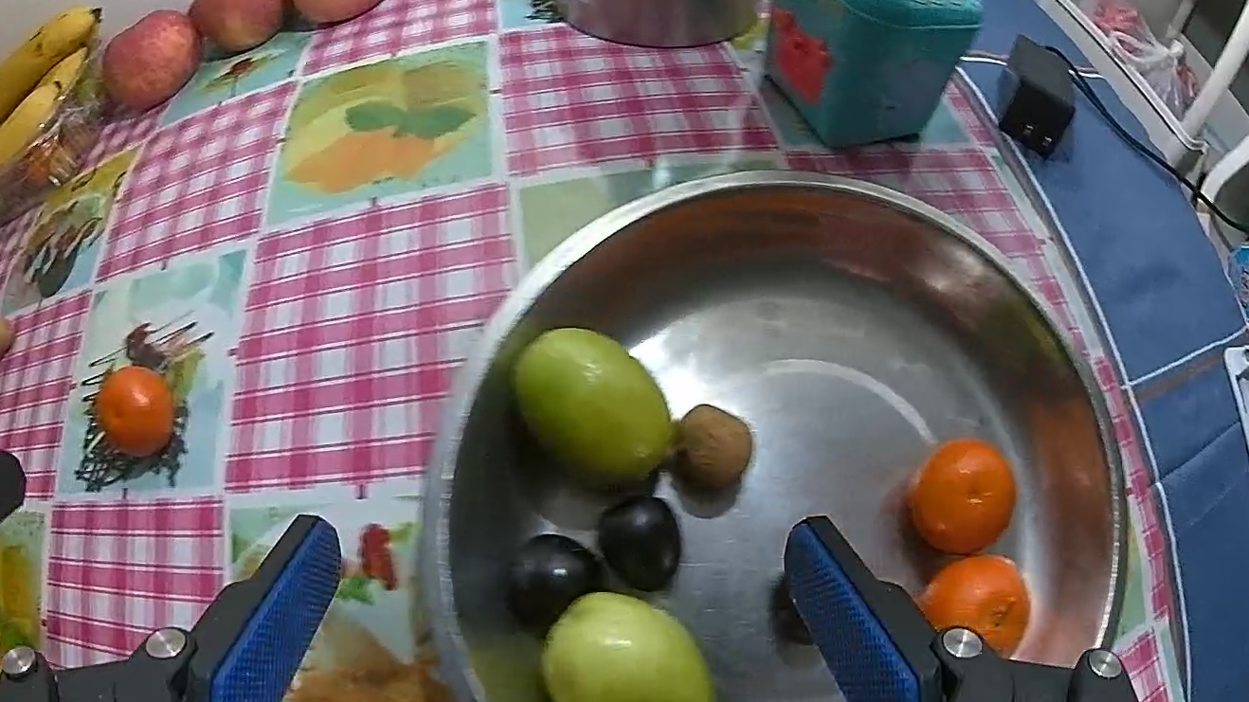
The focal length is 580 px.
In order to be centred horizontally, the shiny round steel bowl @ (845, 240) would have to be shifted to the left.
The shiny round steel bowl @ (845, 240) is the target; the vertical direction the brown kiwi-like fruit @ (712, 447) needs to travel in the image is up.
